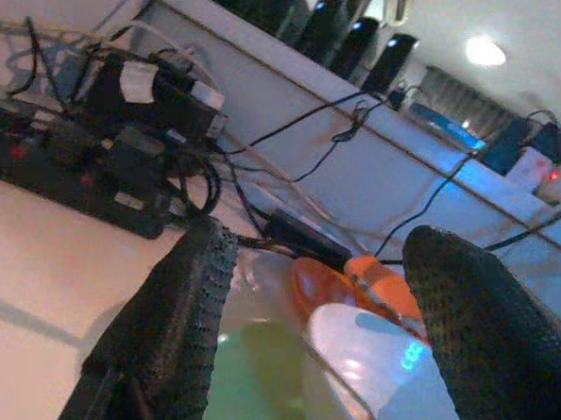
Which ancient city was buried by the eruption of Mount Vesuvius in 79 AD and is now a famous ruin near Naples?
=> The city was Pompeii.
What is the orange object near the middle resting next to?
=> A rounded white object
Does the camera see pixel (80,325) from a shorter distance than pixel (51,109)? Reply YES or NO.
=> YES
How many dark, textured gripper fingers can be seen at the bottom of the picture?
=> Two
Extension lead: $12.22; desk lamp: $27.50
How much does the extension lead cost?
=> $12.22
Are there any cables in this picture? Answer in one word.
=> Yes
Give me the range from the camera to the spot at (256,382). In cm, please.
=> 22.6 cm
